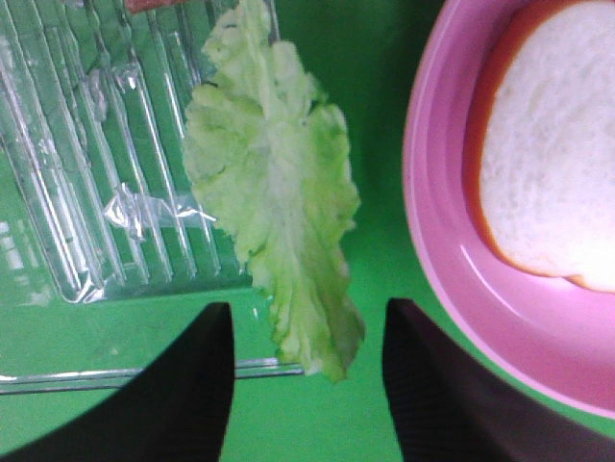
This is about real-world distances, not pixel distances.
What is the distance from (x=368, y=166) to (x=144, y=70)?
0.300 ft

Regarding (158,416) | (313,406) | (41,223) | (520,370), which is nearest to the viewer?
(158,416)

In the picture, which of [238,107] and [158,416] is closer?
[158,416]

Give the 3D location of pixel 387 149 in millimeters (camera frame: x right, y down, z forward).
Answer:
(31, -23, 180)

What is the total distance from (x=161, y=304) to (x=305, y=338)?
9.7 centimetres

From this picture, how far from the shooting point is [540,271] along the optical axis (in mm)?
170

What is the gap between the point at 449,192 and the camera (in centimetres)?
16.9

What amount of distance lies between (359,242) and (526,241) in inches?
2.45

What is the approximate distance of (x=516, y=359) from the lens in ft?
0.582

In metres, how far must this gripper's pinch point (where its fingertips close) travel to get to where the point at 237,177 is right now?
0.081

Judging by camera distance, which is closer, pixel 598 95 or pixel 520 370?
pixel 598 95

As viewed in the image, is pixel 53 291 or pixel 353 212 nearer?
pixel 353 212

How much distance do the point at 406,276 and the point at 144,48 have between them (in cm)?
13.6

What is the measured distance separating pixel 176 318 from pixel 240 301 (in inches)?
1.26

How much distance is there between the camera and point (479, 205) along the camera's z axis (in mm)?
165

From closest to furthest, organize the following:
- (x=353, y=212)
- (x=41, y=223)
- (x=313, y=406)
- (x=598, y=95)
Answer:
(x=353, y=212)
(x=598, y=95)
(x=41, y=223)
(x=313, y=406)

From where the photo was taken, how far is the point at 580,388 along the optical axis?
0.594 ft

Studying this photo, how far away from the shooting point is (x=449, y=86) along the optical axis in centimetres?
15.4

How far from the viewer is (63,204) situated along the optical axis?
0.201 metres

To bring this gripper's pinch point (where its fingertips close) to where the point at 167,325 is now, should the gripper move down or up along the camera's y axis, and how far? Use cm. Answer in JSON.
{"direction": "down", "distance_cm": 2.2}

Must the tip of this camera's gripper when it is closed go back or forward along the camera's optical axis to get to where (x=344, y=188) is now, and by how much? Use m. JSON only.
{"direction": "back", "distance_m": 0.022}

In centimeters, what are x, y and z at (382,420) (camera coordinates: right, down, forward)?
(3.7, 10.1, 23.0)

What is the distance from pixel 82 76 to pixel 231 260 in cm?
9.2

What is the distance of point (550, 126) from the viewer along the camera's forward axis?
0.491 feet

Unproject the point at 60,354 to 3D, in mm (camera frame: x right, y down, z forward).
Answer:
(-119, 70, 233)

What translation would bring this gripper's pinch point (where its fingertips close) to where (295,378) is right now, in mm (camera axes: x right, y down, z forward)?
(-5, 48, 105)

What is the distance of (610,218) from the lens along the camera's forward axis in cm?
15.8
